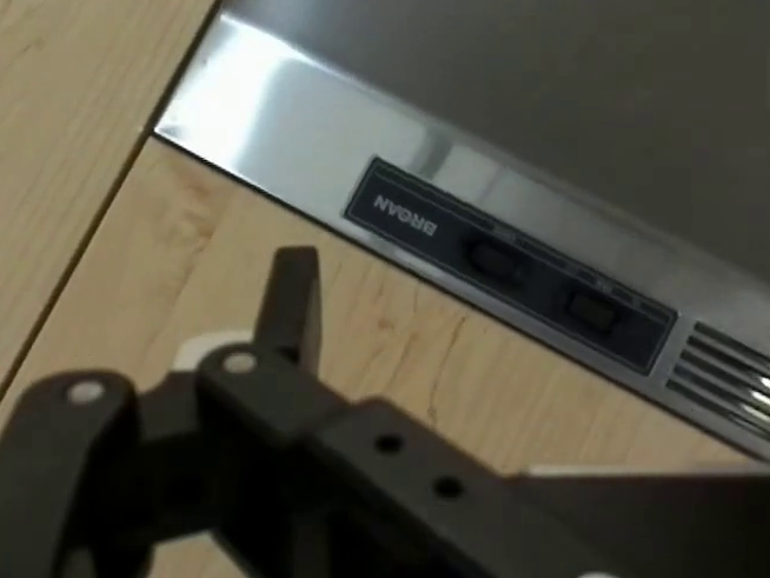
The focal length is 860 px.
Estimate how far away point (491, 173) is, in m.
0.371
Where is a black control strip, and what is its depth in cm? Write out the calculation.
Location: (403, 210)
Edge pixels: (358, 187), (661, 343)
Apparent size = √((661 − 358)² + (343 − 187)²) = 341 px
Physical size ≈ 14.2 cm
Distance = focal length × physical size ÷ apparent size = 860 × 14.2 ÷ 341 = 35.8 cm
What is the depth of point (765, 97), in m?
0.268
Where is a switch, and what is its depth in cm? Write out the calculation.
Location: (497, 260)
Edge pixels: (469, 247), (524, 274)
Apparent size = √((524 − 469)² + (274 − 247)²) = 61 px
Physical size ≈ 2.6 cm
Distance = focal length × physical size ÷ apparent size = 860 × 2.6 ÷ 61 = 36.7 cm
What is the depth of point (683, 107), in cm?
29.0
